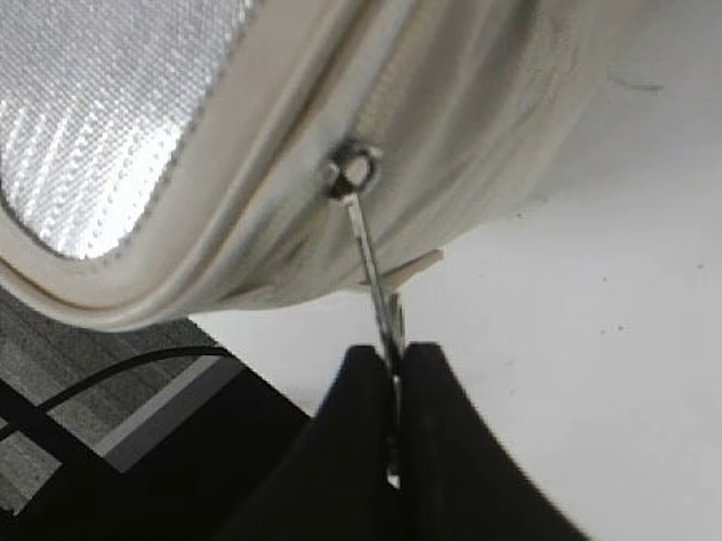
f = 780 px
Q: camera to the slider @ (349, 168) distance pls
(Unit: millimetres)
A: ~122 mm
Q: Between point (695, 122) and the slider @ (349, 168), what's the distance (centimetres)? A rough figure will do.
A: ~13 cm
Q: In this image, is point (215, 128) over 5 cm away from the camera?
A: yes
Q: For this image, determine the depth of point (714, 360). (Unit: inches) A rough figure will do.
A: ~9 in
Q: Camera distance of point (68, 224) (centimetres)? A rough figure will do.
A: ~14 cm
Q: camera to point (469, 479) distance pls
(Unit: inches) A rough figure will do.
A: ~3 in
